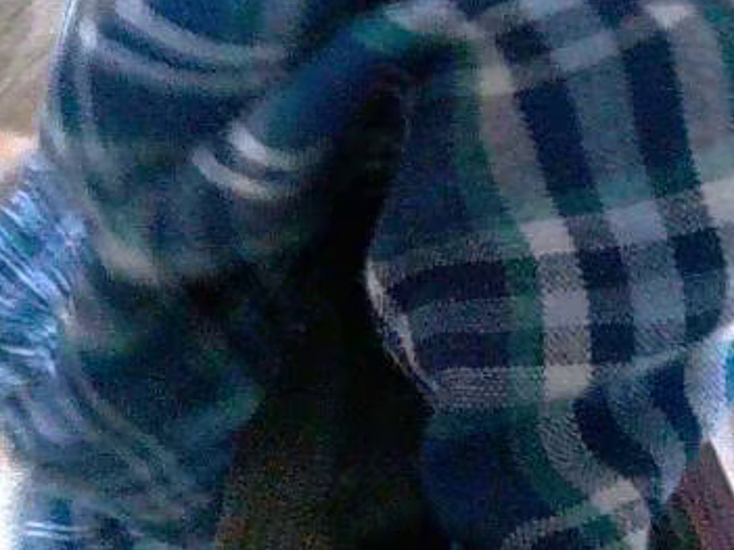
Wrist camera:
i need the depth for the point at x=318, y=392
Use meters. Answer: 0.065 m
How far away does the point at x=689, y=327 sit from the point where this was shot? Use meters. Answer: 0.058 m
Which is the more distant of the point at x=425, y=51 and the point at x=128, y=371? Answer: the point at x=128, y=371
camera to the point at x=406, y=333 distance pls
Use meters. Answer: 0.061 m
